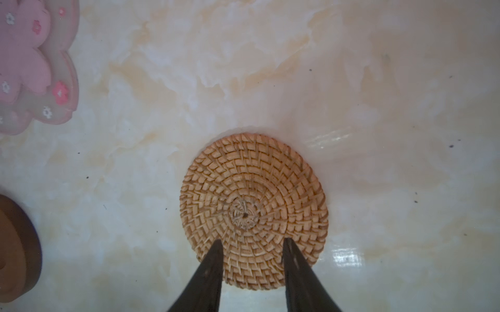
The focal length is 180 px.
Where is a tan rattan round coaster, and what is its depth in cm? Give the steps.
Location: (252, 195)
Endpoints: (194, 250), (312, 170)
Apparent span = sqrt((312 - 194)^2 + (250 - 170)^2) = 143 px
Actual span ≈ 10.5 cm
Depth = focal length * actual span / apparent span = 180 * 10.5 / 143 = 13.2 cm
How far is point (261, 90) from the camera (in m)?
0.120
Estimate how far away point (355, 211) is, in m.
0.115
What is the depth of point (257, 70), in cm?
11.8
